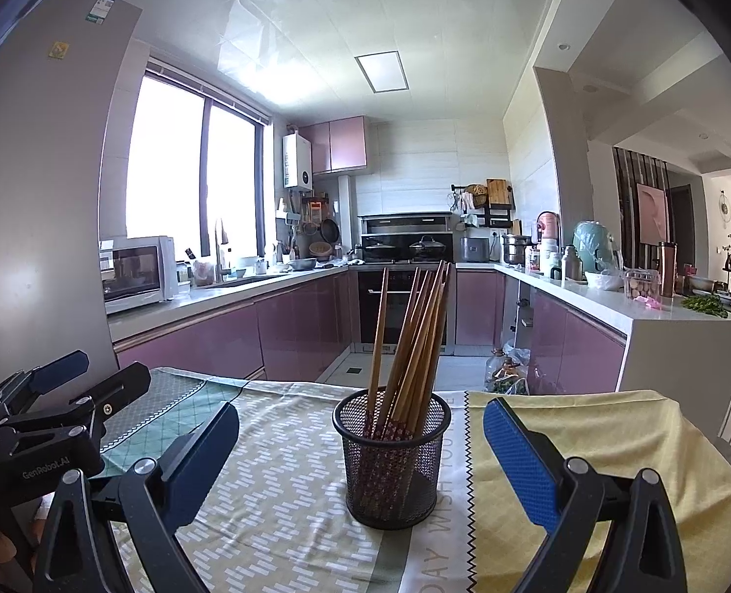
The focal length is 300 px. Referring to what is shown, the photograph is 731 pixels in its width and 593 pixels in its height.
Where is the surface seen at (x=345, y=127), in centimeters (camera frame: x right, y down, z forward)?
(-18.6, -166.1, 261.9)

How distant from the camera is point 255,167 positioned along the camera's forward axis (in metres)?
2.362

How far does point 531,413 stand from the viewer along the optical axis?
327 mm

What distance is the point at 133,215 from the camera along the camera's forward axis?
1.185m

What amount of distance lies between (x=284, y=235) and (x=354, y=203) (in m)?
0.854

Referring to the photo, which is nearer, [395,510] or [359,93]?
[395,510]

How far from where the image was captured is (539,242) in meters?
1.700

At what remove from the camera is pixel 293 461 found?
11.10 inches

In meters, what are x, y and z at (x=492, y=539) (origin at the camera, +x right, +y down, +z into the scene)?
(0.101, 0.186, 0.161)

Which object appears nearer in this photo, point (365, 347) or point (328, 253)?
point (365, 347)

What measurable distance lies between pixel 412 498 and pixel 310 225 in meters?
2.885

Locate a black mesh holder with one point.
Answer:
(392, 464)

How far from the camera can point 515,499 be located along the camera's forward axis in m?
0.200

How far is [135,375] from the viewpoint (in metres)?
0.120

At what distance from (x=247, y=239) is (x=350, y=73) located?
156.4 centimetres

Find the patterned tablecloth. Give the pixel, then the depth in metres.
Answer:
(279, 511), 0.207 metres

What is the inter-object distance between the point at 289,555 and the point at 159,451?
0.728 ft

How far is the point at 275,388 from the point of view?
0.442 meters

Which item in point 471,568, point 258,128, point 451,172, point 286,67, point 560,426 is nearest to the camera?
point 471,568

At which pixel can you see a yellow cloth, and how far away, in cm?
[603,437], 24.5 cm
